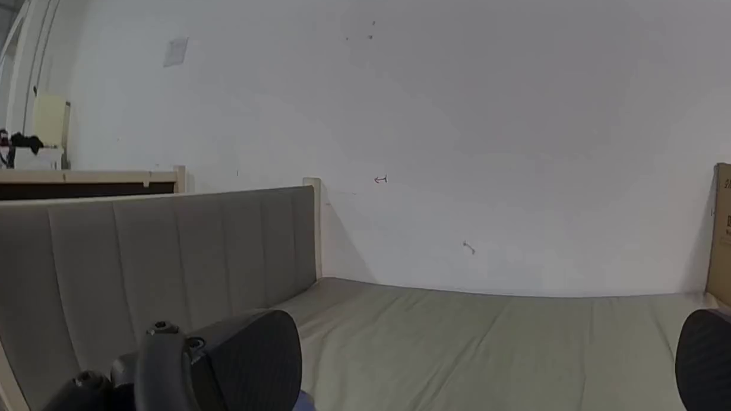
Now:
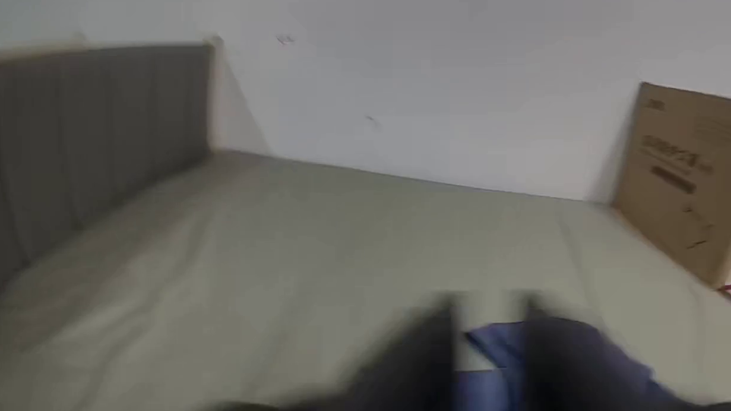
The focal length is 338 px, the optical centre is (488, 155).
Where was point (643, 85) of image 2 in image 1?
[718, 167]
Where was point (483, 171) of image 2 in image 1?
[576, 280]
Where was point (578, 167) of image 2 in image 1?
[668, 261]
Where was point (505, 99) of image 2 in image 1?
[589, 210]
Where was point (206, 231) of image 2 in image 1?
[322, 355]
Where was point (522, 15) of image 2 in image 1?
[590, 128]
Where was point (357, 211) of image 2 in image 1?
[461, 332]
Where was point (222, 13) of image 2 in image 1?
[317, 156]
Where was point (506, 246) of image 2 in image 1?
[603, 352]
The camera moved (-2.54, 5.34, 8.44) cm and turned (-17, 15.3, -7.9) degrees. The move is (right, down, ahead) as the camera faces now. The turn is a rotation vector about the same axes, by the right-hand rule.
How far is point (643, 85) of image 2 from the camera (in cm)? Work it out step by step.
Same point in image 1: (718, 167)
Lens distortion: too large to triangulate
Depth: about 117.5 cm
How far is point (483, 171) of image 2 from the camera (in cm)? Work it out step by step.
Same point in image 1: (576, 280)
Lens distortion: too large to triangulate
Depth: about 115.3 cm
